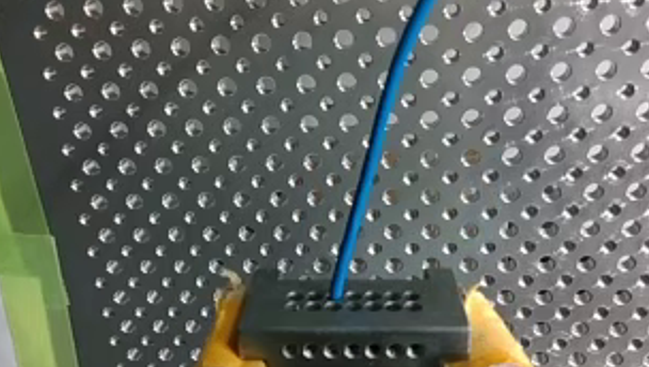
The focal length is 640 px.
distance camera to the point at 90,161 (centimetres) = 35
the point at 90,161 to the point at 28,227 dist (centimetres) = 6
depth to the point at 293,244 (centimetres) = 35
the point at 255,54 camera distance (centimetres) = 32
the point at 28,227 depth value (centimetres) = 37
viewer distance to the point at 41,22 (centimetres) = 32
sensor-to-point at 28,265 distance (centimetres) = 38
